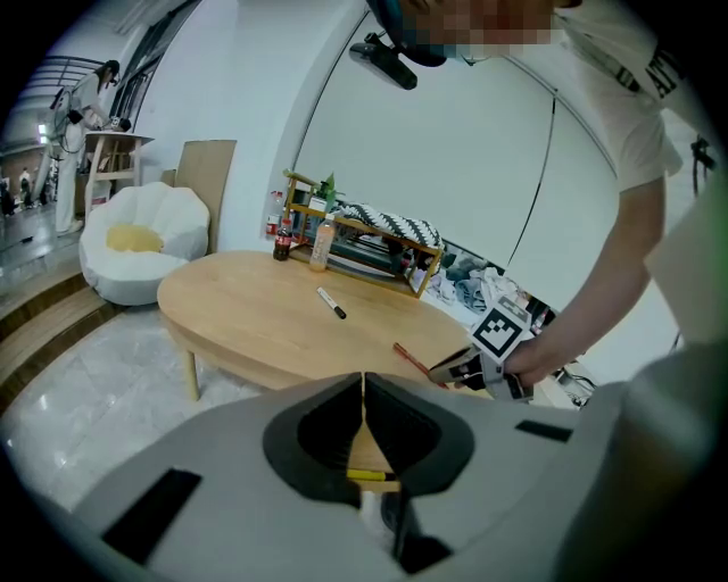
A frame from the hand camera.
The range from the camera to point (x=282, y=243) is 23.7 inches.
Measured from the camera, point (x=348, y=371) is 11.7 inches away.
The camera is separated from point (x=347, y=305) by 20.1 inches.
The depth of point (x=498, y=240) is 42.9 inches.
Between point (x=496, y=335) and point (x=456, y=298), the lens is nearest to point (x=496, y=335).
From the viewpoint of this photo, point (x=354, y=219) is 25.7 inches away.
